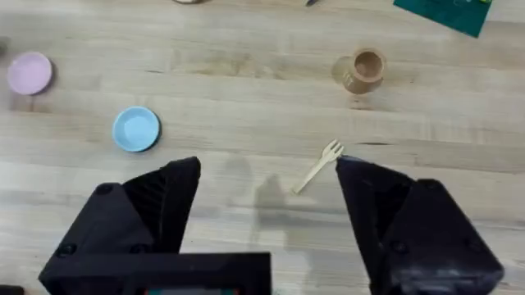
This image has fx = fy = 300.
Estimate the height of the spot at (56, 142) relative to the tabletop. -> The spot at (56, 142) is 0.000 m above the tabletop.
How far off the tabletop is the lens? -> The lens's height over the tabletop is 0.507 m.
